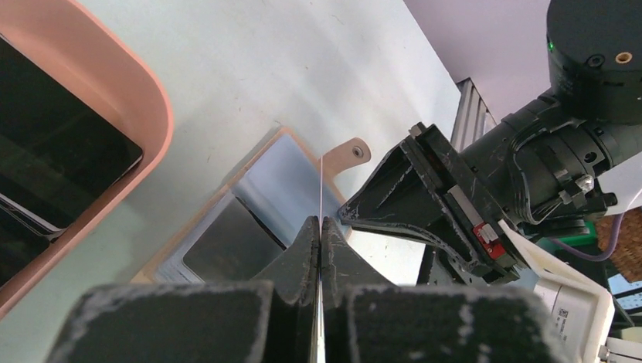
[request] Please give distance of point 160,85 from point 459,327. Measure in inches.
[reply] 6.6
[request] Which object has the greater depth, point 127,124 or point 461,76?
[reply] point 461,76
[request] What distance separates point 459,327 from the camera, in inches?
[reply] 1.2
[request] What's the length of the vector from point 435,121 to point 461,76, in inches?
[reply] 9.0
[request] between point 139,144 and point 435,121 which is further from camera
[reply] point 435,121
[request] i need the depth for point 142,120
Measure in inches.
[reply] 6.8
